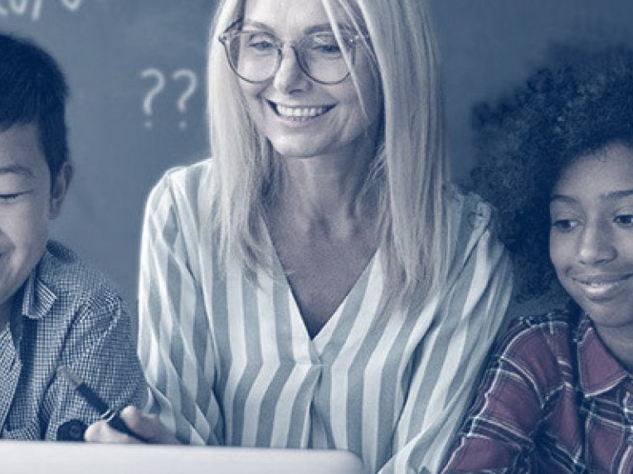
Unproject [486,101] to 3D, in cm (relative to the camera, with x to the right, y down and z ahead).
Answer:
(27, -22, 213)

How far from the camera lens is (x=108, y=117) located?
2532 mm

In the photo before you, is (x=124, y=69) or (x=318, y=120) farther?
(x=124, y=69)

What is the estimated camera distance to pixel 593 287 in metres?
1.49

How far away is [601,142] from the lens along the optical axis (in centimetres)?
156

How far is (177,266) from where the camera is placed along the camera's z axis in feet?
5.36

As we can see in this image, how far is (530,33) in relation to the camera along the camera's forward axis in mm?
2256

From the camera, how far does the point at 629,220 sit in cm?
151

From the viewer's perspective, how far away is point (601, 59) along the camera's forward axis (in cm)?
173

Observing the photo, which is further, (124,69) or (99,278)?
(124,69)

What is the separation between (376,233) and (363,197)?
0.17ft

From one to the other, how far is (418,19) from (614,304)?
0.42m

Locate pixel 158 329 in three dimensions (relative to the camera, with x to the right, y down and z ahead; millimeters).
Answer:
(-196, 115, 1635)

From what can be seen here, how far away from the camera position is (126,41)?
8.24ft

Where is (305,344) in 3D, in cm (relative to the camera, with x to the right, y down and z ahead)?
(-1, 13, 160)

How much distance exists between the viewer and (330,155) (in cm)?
164

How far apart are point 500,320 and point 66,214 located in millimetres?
1193

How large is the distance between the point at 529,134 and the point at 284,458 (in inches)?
38.8

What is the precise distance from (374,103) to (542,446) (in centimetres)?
46

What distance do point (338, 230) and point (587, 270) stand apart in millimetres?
343
